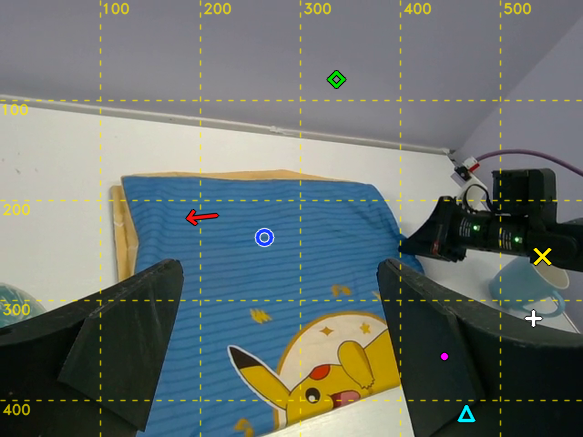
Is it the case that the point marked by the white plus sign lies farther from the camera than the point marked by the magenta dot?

Yes.

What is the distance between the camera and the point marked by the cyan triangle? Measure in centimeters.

7.7

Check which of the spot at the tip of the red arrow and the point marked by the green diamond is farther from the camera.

point marked by the green diamond

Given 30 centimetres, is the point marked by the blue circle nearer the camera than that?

No.

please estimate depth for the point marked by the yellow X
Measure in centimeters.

44.2

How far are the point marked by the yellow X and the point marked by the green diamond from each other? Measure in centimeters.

46.7

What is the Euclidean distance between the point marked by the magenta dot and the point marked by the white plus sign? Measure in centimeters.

71.3

